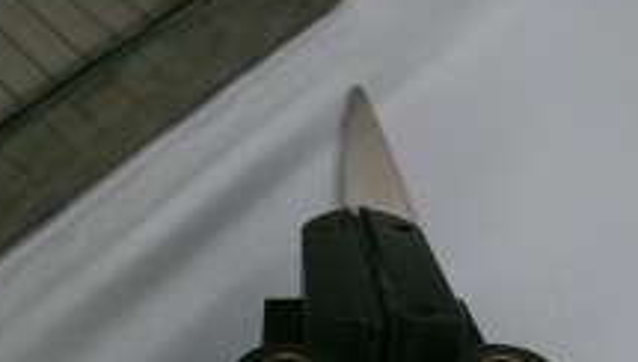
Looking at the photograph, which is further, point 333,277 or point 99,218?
point 99,218

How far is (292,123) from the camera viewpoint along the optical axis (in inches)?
6.43

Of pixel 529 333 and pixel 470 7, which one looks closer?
pixel 529 333

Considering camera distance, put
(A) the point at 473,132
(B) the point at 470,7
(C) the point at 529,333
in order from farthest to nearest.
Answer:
1. (B) the point at 470,7
2. (A) the point at 473,132
3. (C) the point at 529,333

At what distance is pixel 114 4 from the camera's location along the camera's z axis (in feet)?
0.60

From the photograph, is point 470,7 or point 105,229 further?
point 470,7

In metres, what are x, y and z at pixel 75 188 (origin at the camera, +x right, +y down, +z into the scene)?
(-0.056, 0.002, 0.145)

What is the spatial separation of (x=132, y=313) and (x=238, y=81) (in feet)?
0.22

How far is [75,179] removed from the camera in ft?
0.47

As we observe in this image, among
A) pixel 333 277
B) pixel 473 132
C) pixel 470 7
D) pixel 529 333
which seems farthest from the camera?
pixel 470 7

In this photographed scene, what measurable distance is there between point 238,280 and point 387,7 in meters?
0.09

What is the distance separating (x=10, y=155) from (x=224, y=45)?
0.182ft

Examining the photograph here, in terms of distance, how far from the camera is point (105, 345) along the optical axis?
0.13m

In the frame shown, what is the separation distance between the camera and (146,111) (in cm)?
14.8

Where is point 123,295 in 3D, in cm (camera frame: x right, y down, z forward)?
(-4.4, 2.5, 14.0)

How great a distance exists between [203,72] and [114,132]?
2.6 centimetres

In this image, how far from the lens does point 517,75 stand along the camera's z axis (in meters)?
0.17

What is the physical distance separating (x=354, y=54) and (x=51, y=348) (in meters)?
0.10

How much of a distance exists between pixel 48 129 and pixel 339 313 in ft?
0.26

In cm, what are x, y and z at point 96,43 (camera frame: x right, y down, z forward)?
(-6.1, -3.8, 17.7)

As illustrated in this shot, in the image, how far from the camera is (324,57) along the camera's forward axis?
0.571 feet

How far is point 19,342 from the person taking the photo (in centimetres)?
13.5

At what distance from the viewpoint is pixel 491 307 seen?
137 mm
